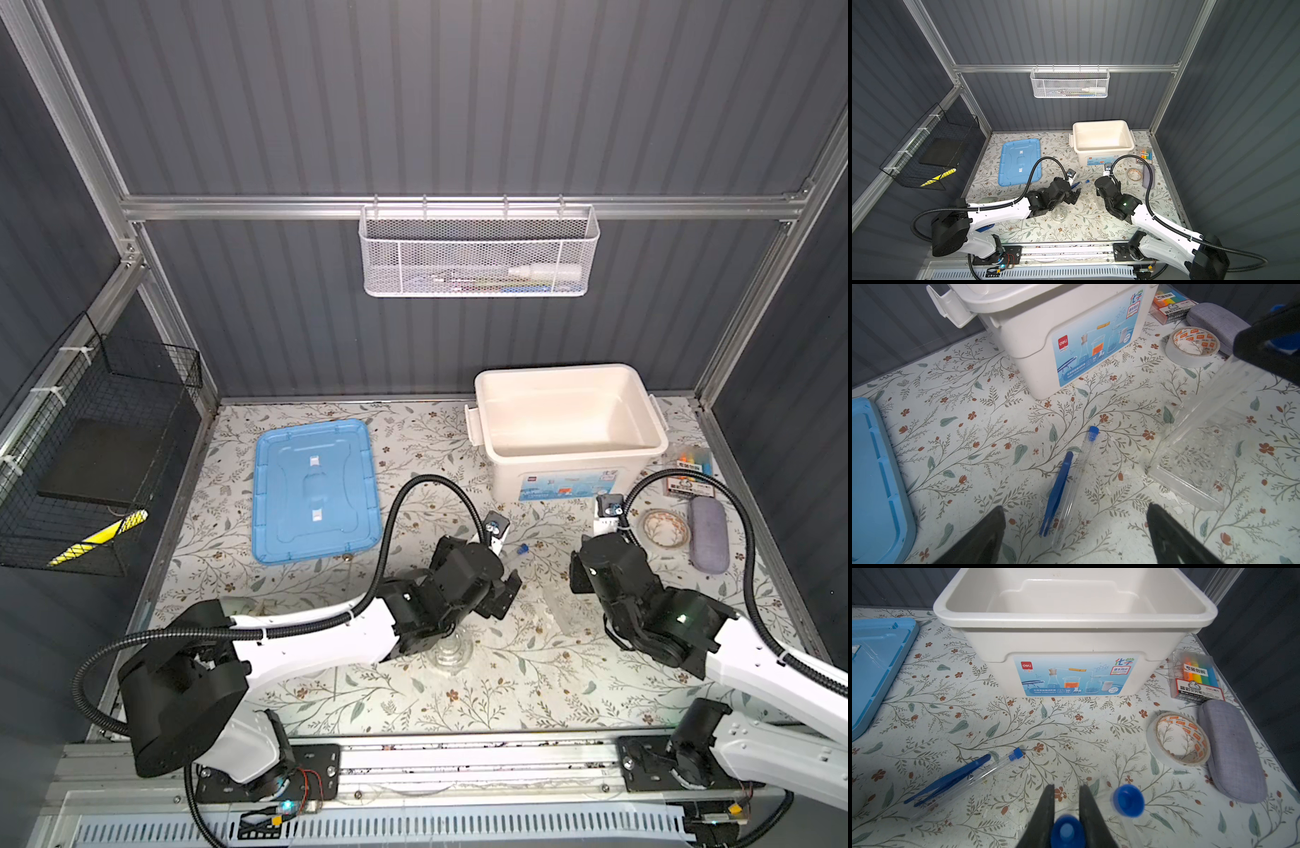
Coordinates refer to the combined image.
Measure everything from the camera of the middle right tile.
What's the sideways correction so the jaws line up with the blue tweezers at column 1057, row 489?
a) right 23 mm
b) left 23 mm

b

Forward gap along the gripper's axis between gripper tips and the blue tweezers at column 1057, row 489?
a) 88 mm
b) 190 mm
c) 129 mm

a

